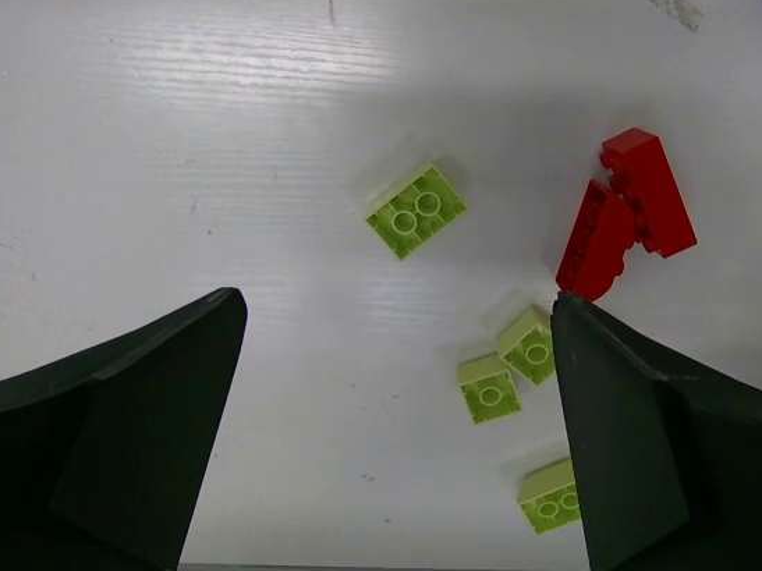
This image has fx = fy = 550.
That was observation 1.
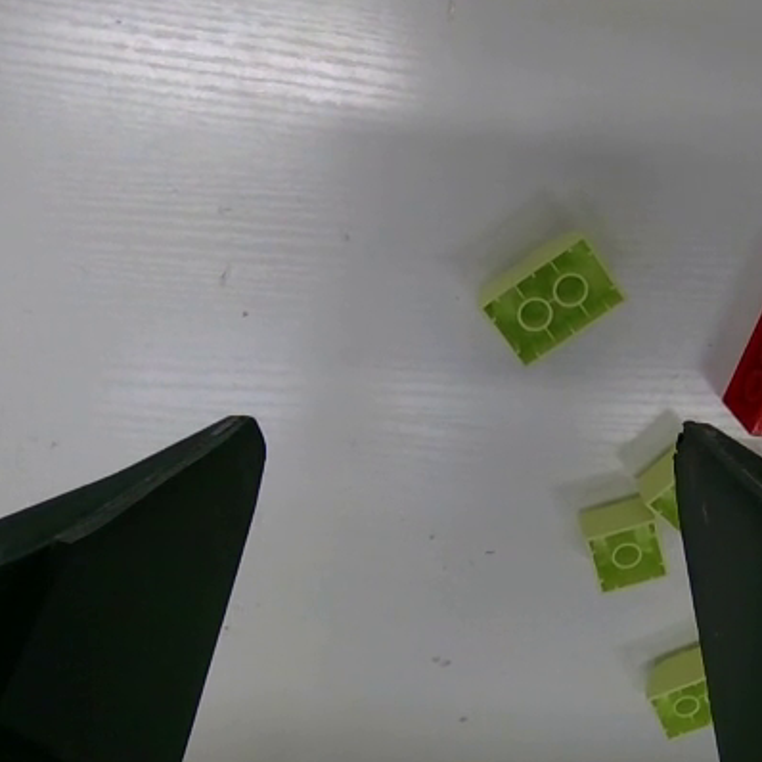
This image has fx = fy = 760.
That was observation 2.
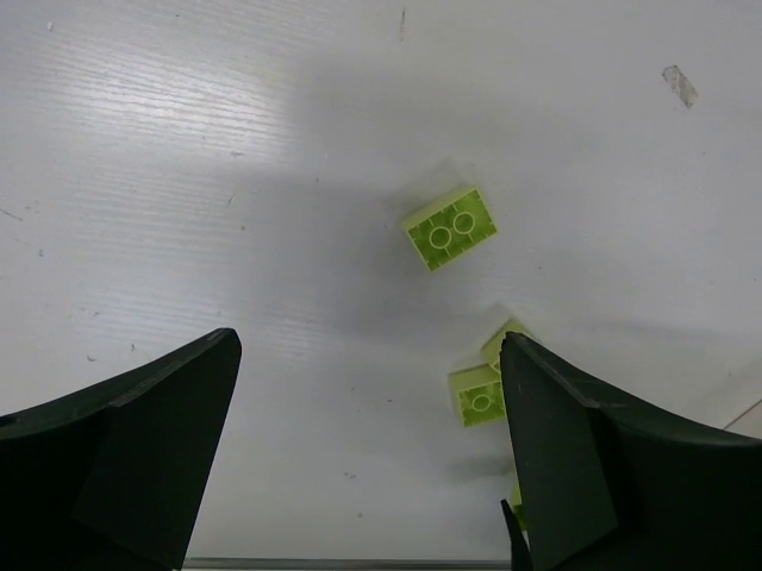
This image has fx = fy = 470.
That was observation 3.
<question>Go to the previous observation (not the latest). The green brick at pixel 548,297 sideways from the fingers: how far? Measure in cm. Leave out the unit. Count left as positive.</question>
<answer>-2.8</answer>
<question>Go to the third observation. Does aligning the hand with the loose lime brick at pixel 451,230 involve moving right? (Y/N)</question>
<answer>Y</answer>
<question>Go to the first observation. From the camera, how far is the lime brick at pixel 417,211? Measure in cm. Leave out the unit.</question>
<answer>28.8</answer>
